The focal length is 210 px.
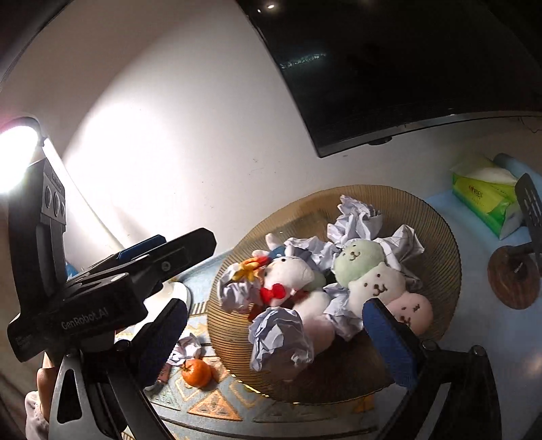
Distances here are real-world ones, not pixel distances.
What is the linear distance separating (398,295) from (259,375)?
14.3 centimetres

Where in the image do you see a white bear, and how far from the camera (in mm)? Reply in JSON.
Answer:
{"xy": [376, 284], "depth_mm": 167}

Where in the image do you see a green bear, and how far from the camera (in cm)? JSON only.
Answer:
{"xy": [358, 257], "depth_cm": 19.3}

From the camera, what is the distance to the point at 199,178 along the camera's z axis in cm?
30.8

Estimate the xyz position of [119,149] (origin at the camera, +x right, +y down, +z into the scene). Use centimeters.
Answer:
(-26.8, -15.7, 26.9)

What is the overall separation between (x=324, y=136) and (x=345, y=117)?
2.7cm

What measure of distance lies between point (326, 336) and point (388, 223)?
0.512 ft

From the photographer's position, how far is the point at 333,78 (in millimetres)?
135

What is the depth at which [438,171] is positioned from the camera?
26.8 centimetres

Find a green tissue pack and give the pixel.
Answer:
(484, 196)

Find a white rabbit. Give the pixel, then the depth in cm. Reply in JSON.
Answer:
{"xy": [291, 274], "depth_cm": 22.7}

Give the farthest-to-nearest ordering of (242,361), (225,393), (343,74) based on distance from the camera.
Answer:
(225,393), (242,361), (343,74)

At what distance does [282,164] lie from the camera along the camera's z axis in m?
0.293

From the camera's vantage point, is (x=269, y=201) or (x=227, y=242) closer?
(x=269, y=201)

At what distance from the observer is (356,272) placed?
0.188 metres

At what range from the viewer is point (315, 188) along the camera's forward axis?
0.312 metres

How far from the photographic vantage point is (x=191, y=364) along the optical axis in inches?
8.61

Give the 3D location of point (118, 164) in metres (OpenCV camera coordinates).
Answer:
(-0.278, -0.135, 0.285)

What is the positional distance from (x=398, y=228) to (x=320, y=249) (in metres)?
0.103

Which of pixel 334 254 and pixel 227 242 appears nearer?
pixel 334 254

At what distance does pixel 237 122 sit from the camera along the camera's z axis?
257 mm
